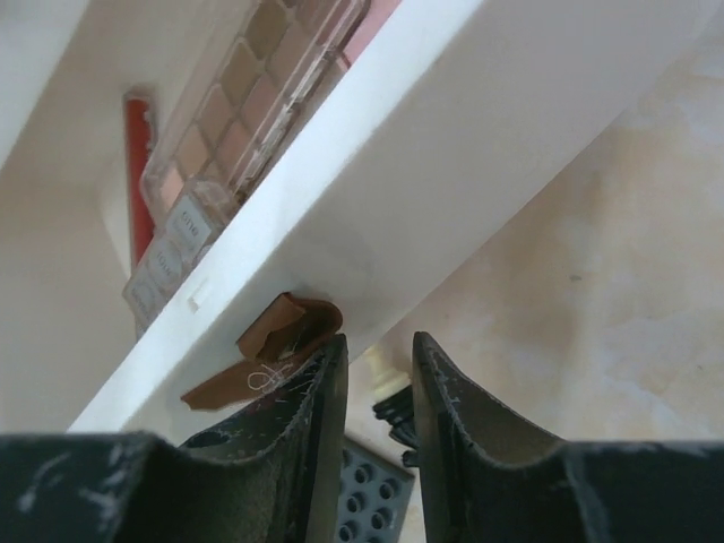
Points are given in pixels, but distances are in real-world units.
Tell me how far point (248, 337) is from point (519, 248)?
13.4cm

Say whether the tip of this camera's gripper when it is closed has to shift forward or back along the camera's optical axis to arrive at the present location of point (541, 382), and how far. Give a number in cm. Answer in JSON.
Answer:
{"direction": "forward", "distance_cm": 5.7}

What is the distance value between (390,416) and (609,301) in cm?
11.2

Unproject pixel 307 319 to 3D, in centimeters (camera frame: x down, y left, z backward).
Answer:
(1.3, 1.5, -13.3)

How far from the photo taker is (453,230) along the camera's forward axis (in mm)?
133

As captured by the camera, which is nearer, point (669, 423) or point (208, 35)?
point (669, 423)

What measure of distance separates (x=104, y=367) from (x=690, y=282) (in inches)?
9.76

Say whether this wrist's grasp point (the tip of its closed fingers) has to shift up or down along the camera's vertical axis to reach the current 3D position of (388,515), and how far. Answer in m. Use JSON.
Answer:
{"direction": "down", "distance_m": 0.101}

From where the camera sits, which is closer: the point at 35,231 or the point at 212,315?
the point at 212,315

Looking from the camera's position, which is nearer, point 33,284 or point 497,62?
point 497,62

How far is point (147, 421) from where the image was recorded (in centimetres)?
14.7

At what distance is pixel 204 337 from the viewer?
128mm

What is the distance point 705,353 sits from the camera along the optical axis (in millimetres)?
171

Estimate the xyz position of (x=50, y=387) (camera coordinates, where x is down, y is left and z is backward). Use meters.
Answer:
(0.050, 0.134, -0.218)

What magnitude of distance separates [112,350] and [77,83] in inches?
4.63

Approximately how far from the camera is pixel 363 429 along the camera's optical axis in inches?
10.18

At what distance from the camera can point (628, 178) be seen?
18.6 centimetres

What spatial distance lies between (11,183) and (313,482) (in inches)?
8.80

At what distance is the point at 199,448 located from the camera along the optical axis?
7.0cm

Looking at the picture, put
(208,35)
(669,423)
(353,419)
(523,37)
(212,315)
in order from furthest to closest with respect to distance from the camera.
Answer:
(353,419) → (208,35) → (669,423) → (212,315) → (523,37)

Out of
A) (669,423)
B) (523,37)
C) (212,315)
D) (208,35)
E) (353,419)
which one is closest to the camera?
(523,37)

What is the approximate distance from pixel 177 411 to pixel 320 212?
3.13 inches

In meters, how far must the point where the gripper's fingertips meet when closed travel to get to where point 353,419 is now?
0.127

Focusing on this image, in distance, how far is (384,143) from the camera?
0.102 meters

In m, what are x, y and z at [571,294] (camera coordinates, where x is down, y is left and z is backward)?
(0.010, -0.088, -0.200)

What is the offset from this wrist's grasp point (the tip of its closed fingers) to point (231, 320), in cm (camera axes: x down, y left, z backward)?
(-0.9, 3.9, 2.2)

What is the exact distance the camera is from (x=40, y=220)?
0.237m
